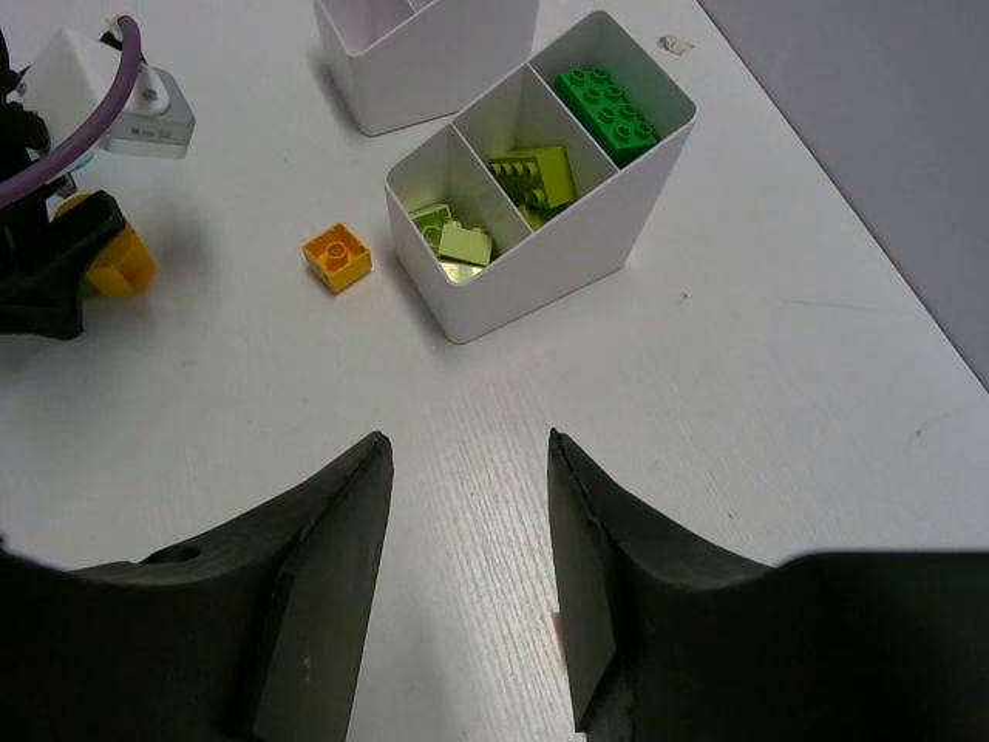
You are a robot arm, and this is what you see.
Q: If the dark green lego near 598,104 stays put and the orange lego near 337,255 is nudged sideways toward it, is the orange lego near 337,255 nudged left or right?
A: right
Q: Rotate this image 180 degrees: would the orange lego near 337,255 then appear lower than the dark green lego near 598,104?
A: no
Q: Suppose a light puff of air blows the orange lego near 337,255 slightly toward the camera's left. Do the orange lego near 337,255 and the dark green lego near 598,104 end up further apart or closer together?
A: further apart
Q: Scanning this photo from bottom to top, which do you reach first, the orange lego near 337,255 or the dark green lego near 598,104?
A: the orange lego
